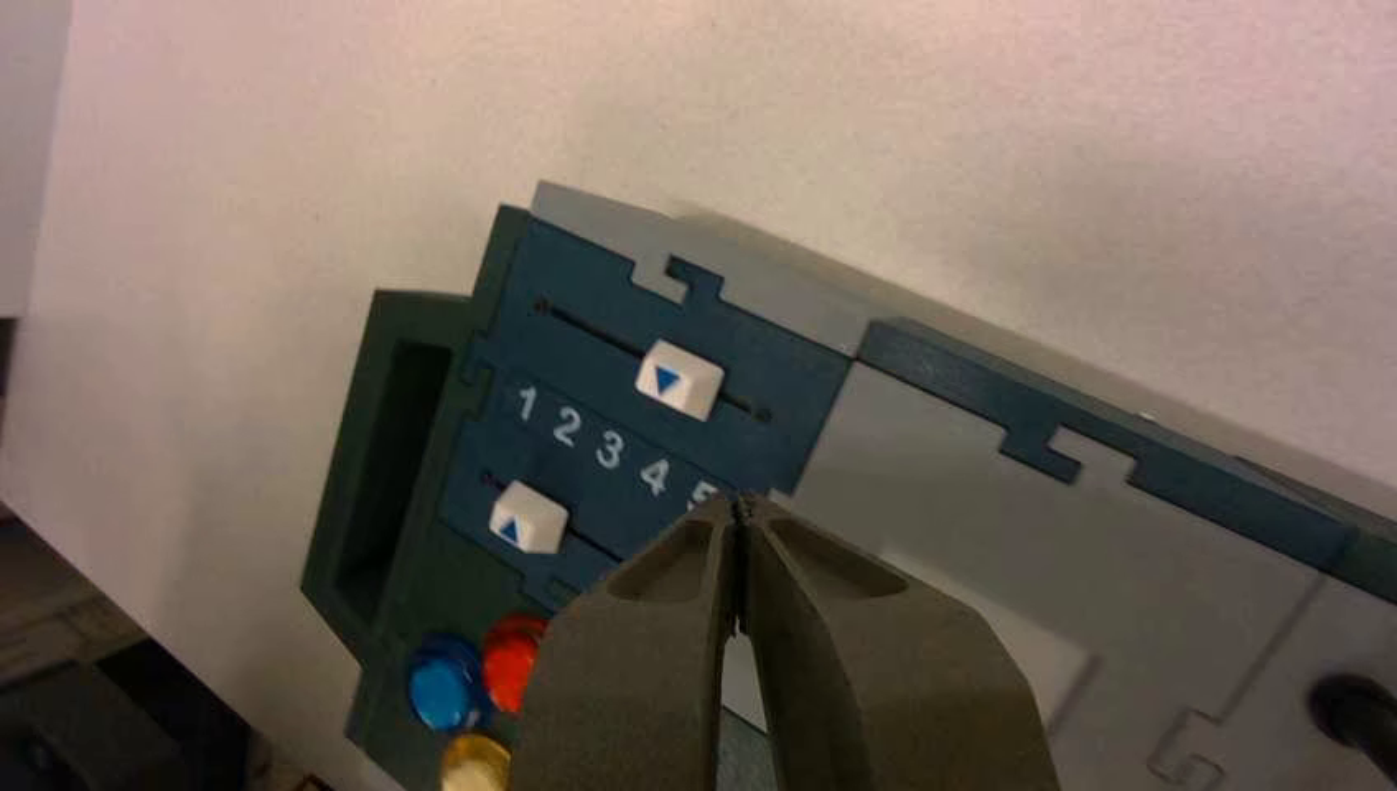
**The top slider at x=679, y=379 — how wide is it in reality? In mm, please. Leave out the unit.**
20

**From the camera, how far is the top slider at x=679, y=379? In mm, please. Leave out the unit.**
167

